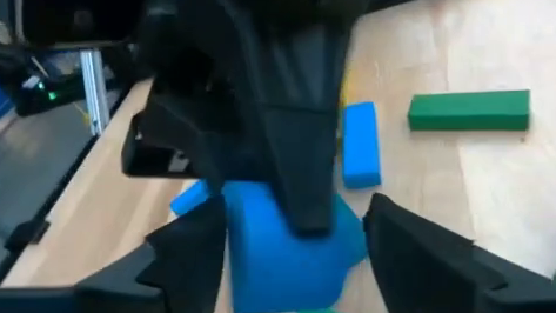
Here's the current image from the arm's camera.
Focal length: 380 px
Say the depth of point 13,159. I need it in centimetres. About 247.5 centimetres.
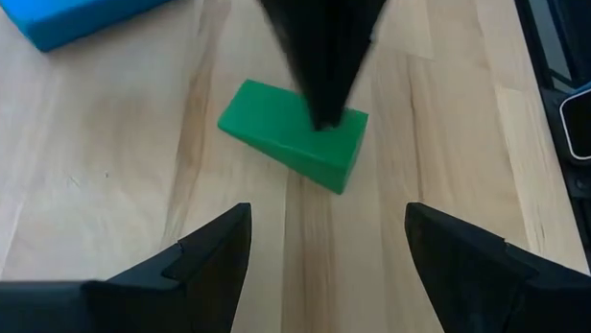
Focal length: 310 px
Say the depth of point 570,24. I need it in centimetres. About 26.7 centimetres.
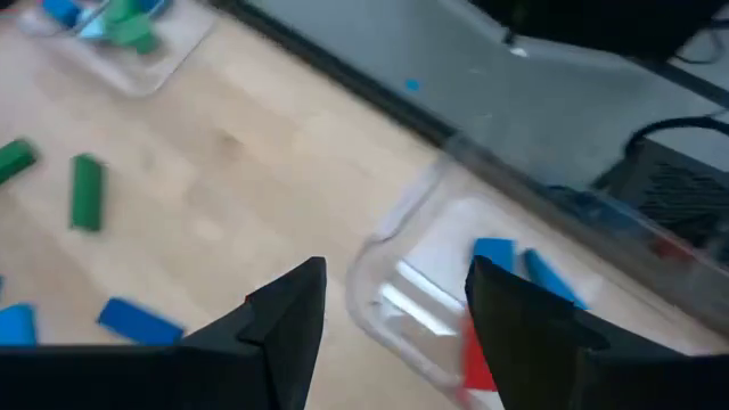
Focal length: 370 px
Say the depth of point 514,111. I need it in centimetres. About 36.6 centimetres.
